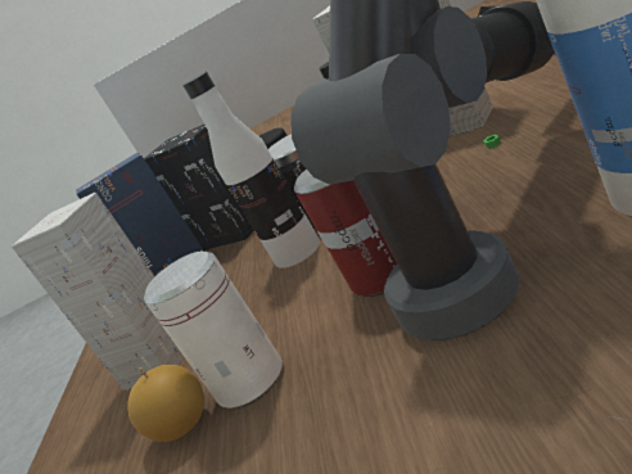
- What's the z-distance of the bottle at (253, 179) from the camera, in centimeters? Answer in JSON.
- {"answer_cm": 68}
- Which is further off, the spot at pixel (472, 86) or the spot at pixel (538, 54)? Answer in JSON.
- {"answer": "spot at pixel (538, 54)"}
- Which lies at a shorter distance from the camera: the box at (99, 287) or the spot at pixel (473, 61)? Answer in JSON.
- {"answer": "spot at pixel (473, 61)"}
